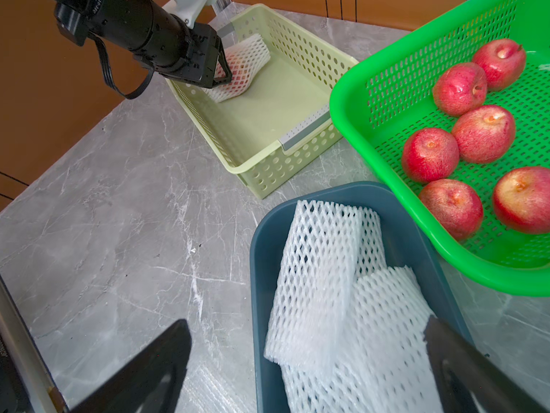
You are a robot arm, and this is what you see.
If the bare red apple at (534, 194) stays put and the red speckled apple at (450, 199) is nudged so they separate, which way is the red speckled apple at (450, 199) nudged, right or left, as the camera sees it?
A: left
B: right
A: left
Should I tell a person facing the camera to turn to their right from the bare red apple at (534, 194) to find the red speckled apple at (450, 199)?
A: no
B: yes
B: yes
Which half of the photo should I crop off to keep the part of the blue tray at (409, 249), right or left?
A: left
B: right
A: left
